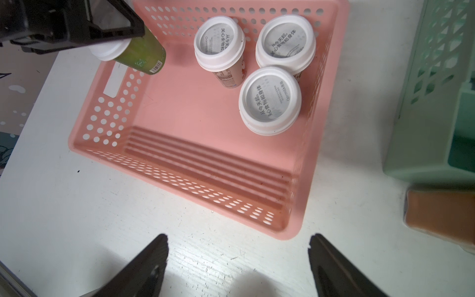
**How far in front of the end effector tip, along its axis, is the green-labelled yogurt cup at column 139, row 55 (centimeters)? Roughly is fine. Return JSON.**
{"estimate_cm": 18}

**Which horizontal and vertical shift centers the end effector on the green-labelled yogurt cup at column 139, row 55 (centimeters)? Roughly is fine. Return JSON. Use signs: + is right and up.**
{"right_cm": -13, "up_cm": 9}

